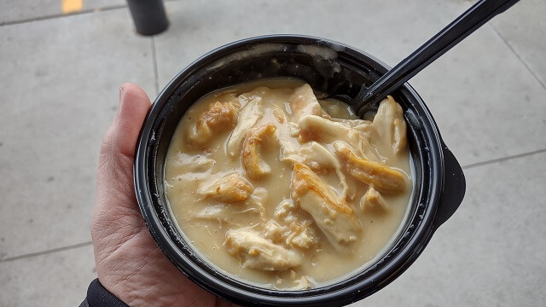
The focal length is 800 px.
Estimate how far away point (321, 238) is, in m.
0.39
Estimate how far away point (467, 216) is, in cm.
59.9
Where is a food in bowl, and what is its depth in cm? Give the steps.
Location: (287, 183)
Opposite edges: (165, 173), (410, 194)
Apparent span = √((410 - 165)² + (194 - 173)²) = 246 px
Physical span ≈ 12.4 cm
Depth = focal length × physical span / apparent span = 800 × 12.4 / 246 = 40.3 cm
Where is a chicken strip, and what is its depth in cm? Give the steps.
Location: (325, 207)
Opposite edges: (293, 165), (351, 242)
Apparent span = √((351 - 293)² + (242 - 165)²) = 96 px
Physical span ≈ 4.7 cm
Depth = focal length × physical span / apparent span = 800 × 4.7 / 96 = 39.2 cm
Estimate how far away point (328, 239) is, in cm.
38.7
